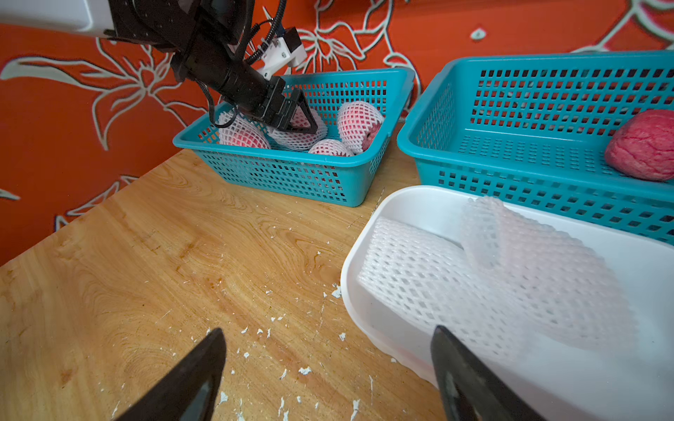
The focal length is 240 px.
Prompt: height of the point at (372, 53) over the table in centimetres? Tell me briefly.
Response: Relative to the table, the height of the point at (372, 53) is 11.0 centimetres.

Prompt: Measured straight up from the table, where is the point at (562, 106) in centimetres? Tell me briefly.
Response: The point at (562, 106) is 4.7 centimetres above the table.

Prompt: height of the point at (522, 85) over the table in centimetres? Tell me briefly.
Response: The point at (522, 85) is 7.3 centimetres above the table.

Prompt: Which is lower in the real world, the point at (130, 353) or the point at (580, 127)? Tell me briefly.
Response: Of the point at (130, 353) and the point at (580, 127), the point at (130, 353) is lower.

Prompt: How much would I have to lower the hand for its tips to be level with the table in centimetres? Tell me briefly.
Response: To bring its tips level with the table, the hand must descend 14.8 centimetres.

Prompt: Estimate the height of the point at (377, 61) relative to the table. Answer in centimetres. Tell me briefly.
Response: The point at (377, 61) is 9.7 centimetres above the table.

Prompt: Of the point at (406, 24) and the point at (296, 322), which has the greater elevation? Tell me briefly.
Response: The one that's higher is the point at (406, 24).

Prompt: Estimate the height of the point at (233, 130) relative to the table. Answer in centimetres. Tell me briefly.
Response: Measured up from the table, the point at (233, 130) is at 8.8 centimetres.

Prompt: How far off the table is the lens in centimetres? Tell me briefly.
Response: The lens's height over the table is 24.8 centimetres.

